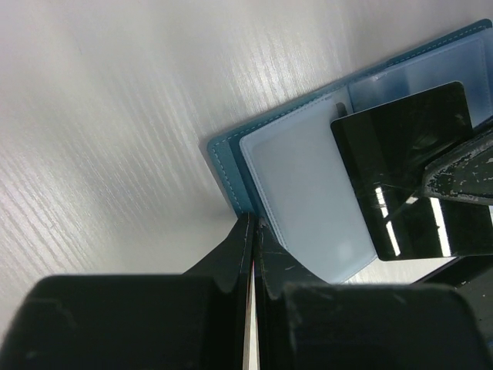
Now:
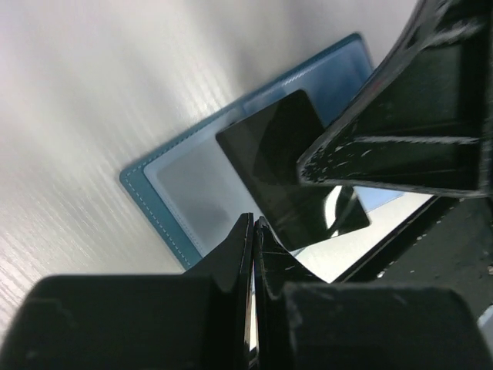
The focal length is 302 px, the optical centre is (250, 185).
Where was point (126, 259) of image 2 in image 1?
[197, 234]
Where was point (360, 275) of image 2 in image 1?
hidden
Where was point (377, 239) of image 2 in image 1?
hidden
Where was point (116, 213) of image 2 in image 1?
[195, 185]
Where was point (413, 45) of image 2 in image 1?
moved
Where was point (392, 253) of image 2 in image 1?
[466, 272]
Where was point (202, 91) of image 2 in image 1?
[308, 62]
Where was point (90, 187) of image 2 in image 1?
[174, 152]
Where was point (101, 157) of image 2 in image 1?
[190, 121]
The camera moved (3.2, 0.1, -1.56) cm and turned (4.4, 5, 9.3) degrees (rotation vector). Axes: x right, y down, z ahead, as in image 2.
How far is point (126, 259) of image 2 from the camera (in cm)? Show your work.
Match in image 1: (197, 234)
Lens distortion: small
Without the rotation = (197, 234) rotated by (-4.4, -5, -9.3) degrees = (179, 270)
Shift in x = 179 - 126 = 53 px
Pixels from centre = 179 - 250 = -71 px
Depth = (focal length * move right - pixels from centre * move ahead) / shift = (302 * 3.2 - (-71) * (-1.56)) / 53 = (966.4 - 110.76) / 53 = 855.64 / 53 = 16.1 cm
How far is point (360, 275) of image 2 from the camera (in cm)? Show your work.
Match in image 1: hidden, so can't triangulate
Estimated depth ~ 22.4 cm
